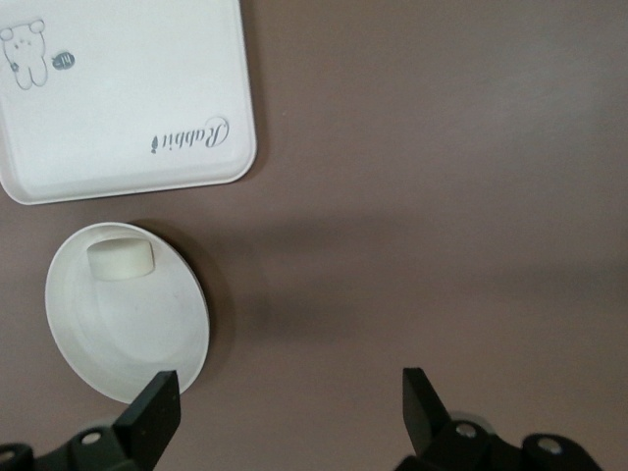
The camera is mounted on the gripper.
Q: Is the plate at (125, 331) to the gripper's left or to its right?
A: Left.
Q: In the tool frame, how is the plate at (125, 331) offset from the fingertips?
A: Left: 19.3 cm, down: 7.0 cm, forward: 23.8 cm.
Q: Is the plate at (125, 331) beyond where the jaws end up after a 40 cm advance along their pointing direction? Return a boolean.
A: False
